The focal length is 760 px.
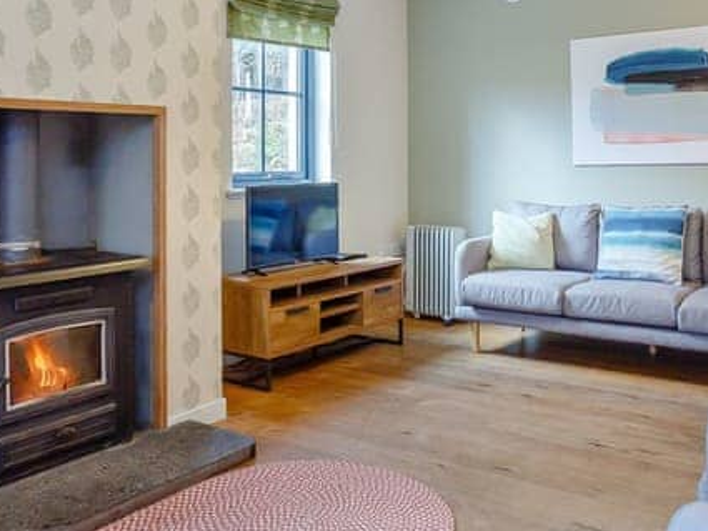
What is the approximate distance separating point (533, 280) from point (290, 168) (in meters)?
1.72

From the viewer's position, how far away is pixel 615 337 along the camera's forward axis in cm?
403

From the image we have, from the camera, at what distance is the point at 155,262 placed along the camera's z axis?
3.43 meters

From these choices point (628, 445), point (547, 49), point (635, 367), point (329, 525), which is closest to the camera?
point (329, 525)

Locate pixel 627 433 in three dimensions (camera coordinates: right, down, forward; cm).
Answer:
(118, 73, 325)

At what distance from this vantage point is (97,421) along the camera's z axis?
10.9ft

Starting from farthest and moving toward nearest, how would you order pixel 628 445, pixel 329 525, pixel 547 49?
pixel 547 49 > pixel 628 445 > pixel 329 525

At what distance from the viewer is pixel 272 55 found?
15.6 feet

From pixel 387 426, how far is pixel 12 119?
1.98 meters

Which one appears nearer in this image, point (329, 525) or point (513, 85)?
point (329, 525)

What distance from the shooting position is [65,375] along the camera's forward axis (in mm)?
3228

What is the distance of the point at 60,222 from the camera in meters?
3.57

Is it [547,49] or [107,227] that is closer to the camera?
[107,227]

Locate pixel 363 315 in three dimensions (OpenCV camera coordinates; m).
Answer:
(0.08, 0.28, 4.62)

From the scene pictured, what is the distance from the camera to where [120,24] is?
3176mm

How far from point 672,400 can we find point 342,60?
304cm

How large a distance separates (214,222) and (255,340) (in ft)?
2.43

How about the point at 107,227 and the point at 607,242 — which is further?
the point at 607,242

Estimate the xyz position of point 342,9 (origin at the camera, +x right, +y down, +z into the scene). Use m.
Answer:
(-0.08, -1.76, 5.11)

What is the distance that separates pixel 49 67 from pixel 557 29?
10.7 feet

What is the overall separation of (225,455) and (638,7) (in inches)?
141

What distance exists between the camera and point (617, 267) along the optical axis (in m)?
4.30

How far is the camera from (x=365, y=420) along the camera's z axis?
3.60 m
